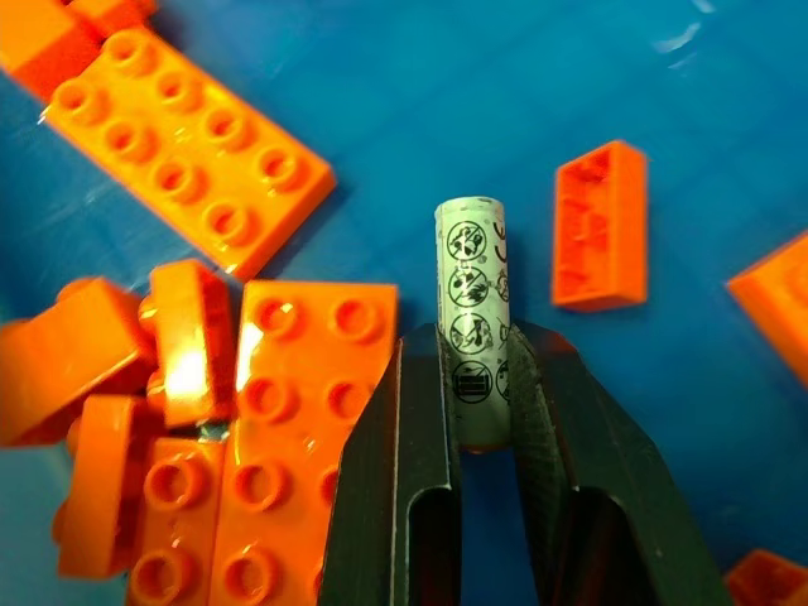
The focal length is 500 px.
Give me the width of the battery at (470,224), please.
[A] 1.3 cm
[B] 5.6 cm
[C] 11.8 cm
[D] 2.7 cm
A
